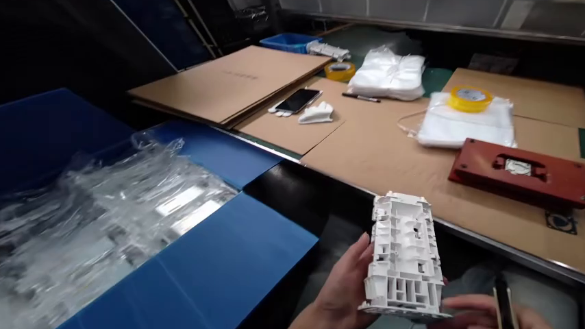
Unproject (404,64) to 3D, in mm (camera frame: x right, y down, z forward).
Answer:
(346, -425, 594)

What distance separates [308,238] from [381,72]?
0.602 meters

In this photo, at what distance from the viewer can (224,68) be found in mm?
916

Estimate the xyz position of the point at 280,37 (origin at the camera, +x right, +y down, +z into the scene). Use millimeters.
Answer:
(-72, -803, 1015)

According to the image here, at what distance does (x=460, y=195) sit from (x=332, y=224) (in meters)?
0.578

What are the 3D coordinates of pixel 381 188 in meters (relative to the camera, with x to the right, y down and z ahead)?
(0.174, 0.066, 0.426)

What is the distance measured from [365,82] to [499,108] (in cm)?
39.6

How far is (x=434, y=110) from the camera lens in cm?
50.8

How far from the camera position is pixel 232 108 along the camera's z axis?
0.673 metres

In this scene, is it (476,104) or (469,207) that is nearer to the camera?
(469,207)

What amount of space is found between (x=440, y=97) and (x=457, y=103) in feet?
0.207

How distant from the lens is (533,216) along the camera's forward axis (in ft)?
0.989

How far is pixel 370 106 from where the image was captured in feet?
1.945

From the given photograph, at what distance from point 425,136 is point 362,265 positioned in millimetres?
373

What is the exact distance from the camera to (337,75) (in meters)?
0.720

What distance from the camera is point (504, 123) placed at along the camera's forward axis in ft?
1.376

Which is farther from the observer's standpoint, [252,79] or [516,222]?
[252,79]

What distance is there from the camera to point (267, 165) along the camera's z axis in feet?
1.983

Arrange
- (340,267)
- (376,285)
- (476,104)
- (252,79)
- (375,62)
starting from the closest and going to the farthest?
(376,285)
(340,267)
(476,104)
(375,62)
(252,79)

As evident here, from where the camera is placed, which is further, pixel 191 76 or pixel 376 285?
pixel 191 76

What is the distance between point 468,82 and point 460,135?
341 millimetres

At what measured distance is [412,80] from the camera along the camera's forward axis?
1.780 feet

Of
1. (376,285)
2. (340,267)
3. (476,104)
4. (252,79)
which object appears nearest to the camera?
(376,285)
